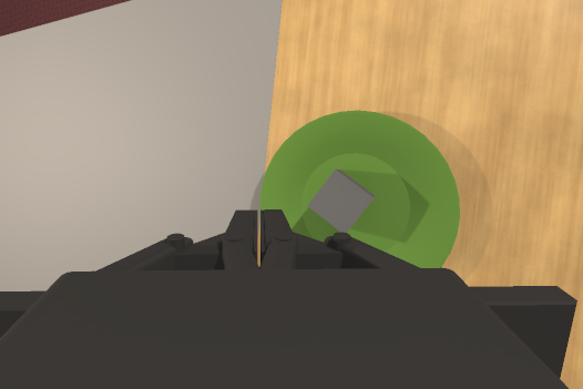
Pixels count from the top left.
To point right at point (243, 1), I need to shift 16 mm to the left and 129 mm up.
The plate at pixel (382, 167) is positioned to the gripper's right.
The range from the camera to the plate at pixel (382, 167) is 376 mm.
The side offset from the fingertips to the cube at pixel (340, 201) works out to 74 mm to the right.
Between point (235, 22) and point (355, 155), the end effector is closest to point (355, 155).
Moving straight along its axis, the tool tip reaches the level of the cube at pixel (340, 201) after 206 mm.
